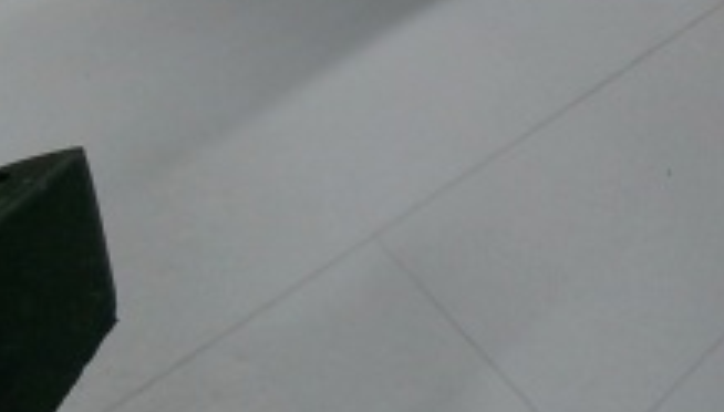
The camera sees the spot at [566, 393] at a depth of 19.8 cm.
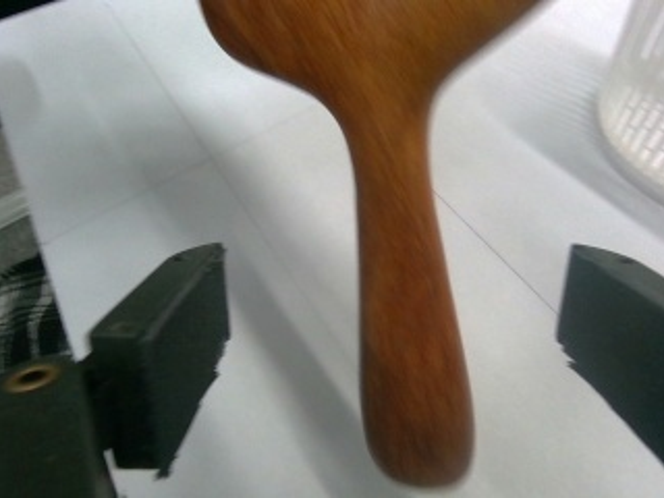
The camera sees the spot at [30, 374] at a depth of 6.7 cm.
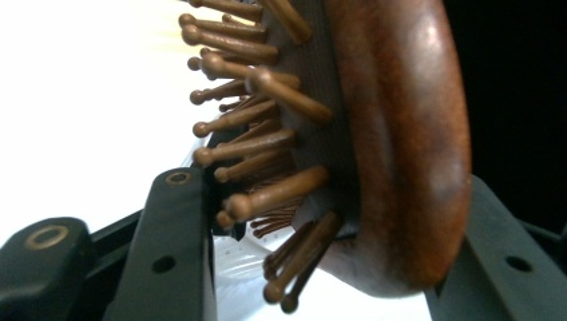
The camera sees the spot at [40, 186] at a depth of 16.6 cm.
